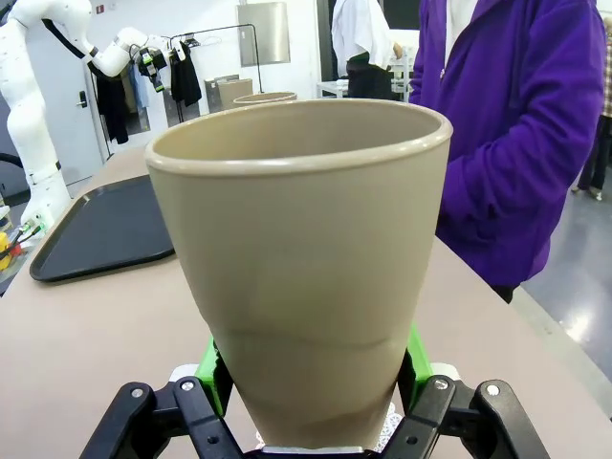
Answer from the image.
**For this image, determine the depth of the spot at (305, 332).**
7.8 cm.

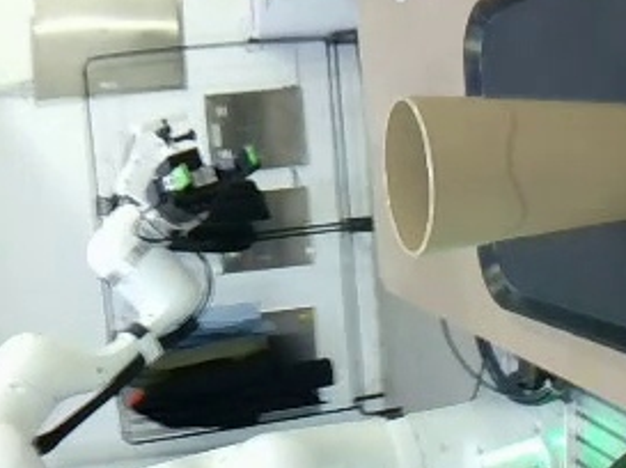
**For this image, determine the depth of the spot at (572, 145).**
42.5 cm.

